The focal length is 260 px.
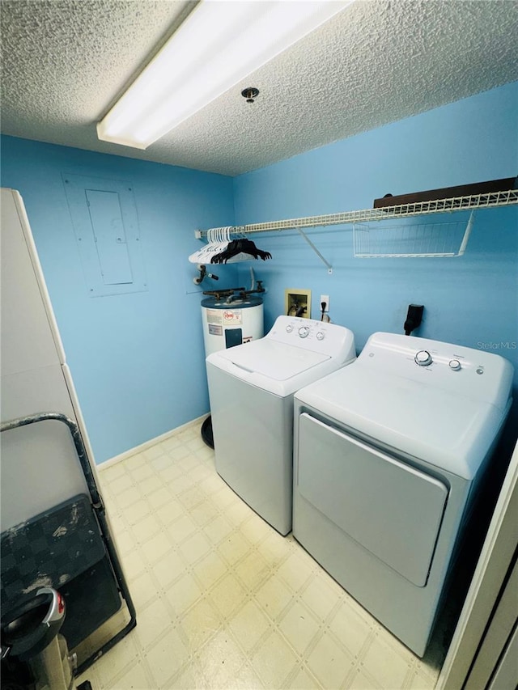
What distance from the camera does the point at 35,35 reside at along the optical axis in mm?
803

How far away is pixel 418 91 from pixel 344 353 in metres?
1.27

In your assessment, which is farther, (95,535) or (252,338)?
(252,338)

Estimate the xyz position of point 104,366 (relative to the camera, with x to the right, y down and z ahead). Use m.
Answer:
(-1.18, 0.16, 2.02)

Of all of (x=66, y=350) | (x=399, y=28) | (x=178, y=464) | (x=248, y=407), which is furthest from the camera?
(x=178, y=464)

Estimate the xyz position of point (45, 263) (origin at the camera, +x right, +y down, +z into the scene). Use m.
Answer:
(-1.34, -0.51, 1.66)

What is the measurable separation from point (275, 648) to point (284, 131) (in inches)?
102

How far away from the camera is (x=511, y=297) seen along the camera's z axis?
1.25 metres

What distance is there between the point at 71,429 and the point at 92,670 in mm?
1094

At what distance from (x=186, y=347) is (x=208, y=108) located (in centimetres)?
172

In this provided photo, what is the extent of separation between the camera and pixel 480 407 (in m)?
1.07

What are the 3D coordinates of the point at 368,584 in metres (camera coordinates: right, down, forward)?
(0.50, 1.10, 1.21)

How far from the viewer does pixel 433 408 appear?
108 cm

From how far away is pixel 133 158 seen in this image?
1.89 meters

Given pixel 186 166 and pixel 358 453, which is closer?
pixel 358 453

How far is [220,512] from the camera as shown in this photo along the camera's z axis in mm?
1807

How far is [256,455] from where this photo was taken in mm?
1571

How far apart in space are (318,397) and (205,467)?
1.45 m

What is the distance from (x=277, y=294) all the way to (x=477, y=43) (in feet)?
5.43

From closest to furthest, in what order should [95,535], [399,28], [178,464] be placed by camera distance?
[399,28] → [95,535] → [178,464]

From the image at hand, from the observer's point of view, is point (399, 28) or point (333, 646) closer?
point (399, 28)

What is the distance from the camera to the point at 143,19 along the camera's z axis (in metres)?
0.78

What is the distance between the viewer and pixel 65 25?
2.53 feet
